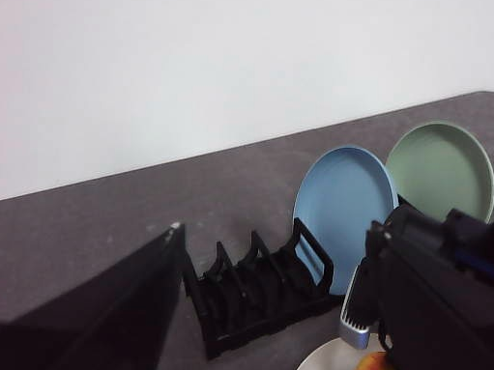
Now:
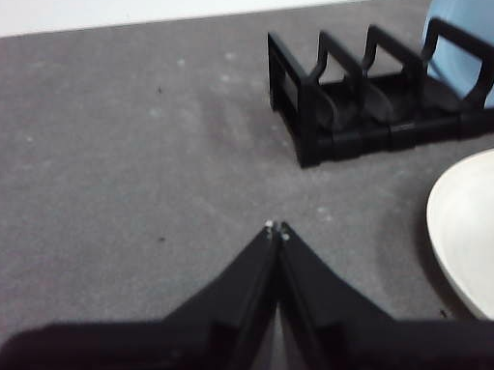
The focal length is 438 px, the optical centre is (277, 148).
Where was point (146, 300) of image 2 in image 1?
out of view
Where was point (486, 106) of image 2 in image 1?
[330, 293]
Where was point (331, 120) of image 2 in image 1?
[226, 318]
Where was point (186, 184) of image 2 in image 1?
out of view
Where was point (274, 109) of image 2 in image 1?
[187, 296]
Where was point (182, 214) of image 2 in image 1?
out of view
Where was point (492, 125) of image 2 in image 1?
[336, 302]
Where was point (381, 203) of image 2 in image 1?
out of view
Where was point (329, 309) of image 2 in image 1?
on the gripper
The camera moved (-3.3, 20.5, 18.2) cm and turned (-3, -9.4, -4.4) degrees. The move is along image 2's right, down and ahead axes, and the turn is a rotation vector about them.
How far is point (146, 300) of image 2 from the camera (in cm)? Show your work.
In image 1: out of view, so can't triangulate
Depth by eye ≈ 25.8 cm
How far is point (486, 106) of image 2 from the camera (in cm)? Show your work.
In image 1: (330, 293)
Lens distortion: small
With the camera's turn undone = (330, 293) rotated by (3, 9.4, 4.4) degrees = (393, 279)
Parallax in y = 279 - 106 = 173 px
Pixels from centre = 279 - 148 = 131 px
Depth = (focal length × move down - pixels from centre × move ahead) / parallax = (438 × 20.5 - 131 × 18.2) / 173 = (8979 - 2384.2) / 173 = 6594.8 / 173 = 38.1 cm
